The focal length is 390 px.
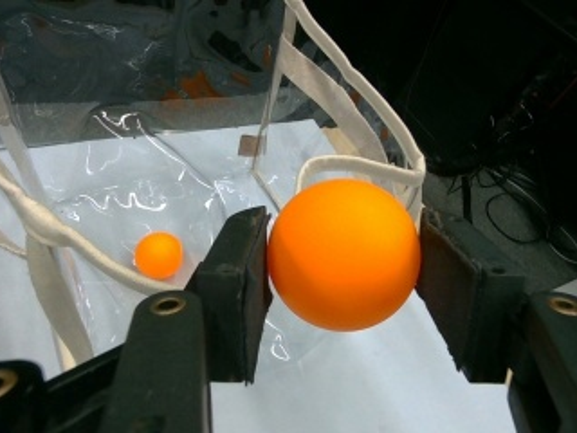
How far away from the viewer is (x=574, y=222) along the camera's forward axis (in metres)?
1.643

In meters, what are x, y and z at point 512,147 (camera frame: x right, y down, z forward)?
(1.040, -0.321, 1.747)

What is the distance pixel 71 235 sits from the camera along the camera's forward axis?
0.128 metres

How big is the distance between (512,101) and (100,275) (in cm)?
177.0

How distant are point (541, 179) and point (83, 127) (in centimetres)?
182.4

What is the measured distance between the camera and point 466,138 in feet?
5.041

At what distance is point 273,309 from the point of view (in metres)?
0.363

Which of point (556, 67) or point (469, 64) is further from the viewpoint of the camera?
point (556, 67)

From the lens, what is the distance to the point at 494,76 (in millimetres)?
1339

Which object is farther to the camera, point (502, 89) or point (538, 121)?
point (538, 121)

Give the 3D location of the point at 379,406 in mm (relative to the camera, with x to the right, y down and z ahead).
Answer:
(78, 163, 330)

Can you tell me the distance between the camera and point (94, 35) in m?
0.304

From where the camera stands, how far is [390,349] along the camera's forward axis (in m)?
0.366

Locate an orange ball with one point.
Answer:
(341, 253)

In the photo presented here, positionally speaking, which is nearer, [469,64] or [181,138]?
[181,138]

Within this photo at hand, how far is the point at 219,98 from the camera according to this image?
15.84 inches

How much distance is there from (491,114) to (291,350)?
1437mm

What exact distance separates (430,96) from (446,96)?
5.9 cm
